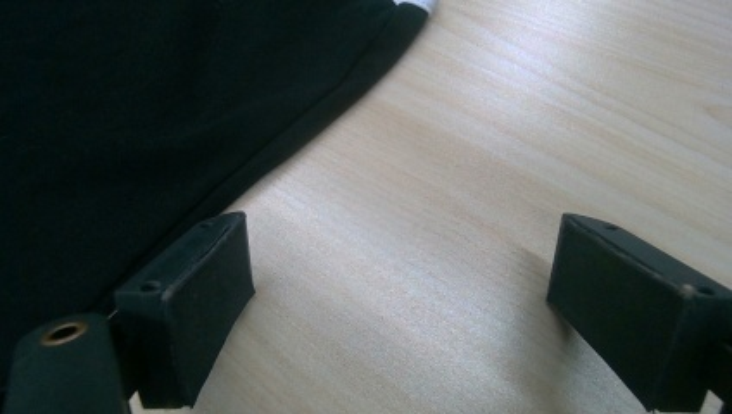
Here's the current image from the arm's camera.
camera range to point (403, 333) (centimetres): 10.2
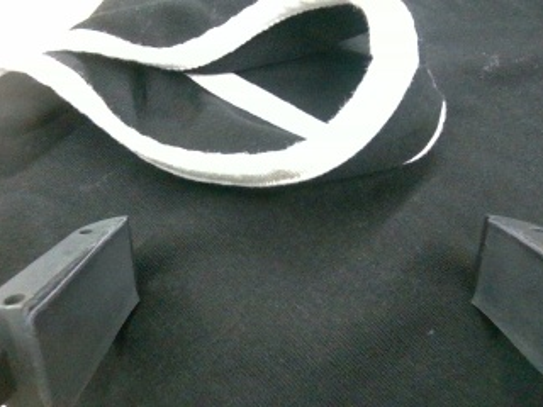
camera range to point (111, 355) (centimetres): 8.7
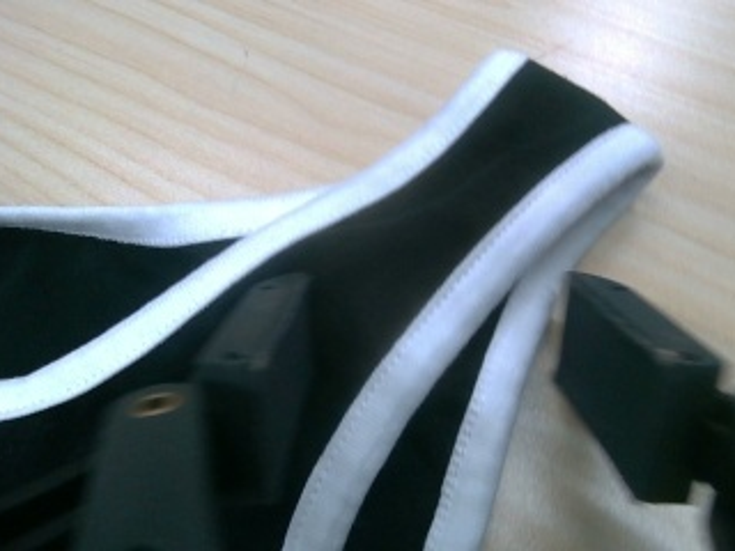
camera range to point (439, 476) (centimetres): 8.4
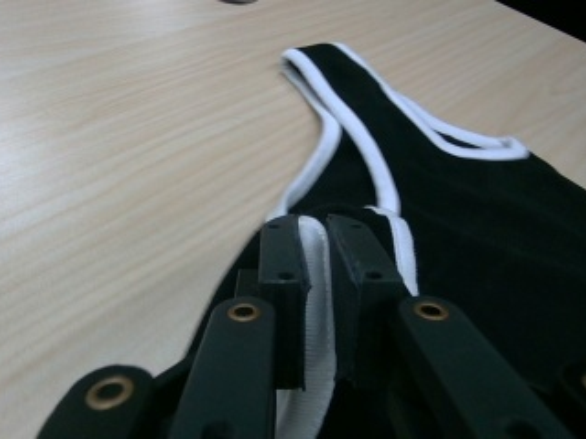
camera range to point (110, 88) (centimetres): 26.5
